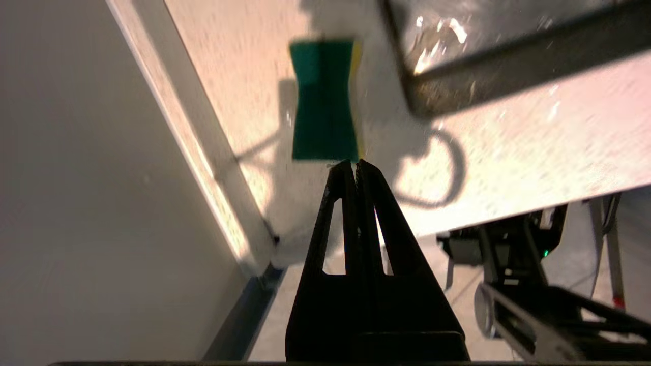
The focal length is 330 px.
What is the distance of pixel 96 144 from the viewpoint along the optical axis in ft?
0.627

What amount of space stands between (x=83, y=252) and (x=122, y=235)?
0.082 ft

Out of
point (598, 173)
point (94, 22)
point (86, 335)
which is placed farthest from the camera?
point (598, 173)

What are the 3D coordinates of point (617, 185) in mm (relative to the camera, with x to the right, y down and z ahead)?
(236, -3, 260)

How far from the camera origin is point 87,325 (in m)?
0.160

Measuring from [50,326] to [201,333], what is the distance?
9.7 centimetres

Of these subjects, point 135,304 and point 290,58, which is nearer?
point 135,304

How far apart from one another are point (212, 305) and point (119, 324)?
0.076 meters

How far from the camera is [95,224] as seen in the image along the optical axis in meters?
0.177

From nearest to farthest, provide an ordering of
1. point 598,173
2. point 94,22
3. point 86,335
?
1. point 86,335
2. point 94,22
3. point 598,173

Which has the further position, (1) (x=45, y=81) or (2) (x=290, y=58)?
(2) (x=290, y=58)

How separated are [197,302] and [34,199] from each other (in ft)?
0.387

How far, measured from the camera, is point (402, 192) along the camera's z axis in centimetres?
29.2

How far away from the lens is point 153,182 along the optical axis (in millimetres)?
224

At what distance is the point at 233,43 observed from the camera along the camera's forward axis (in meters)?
0.270

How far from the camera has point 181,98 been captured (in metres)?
0.255

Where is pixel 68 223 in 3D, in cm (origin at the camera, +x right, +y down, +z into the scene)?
(-12.8, 1.8, 16.4)

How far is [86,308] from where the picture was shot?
0.532 feet

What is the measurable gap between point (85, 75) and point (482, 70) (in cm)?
27.0

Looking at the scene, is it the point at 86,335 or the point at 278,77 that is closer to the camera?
the point at 86,335

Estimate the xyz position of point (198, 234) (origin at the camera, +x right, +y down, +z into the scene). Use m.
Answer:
(-0.096, 0.035, 0.253)

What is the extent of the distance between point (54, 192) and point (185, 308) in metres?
0.106

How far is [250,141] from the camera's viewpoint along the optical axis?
0.299 meters
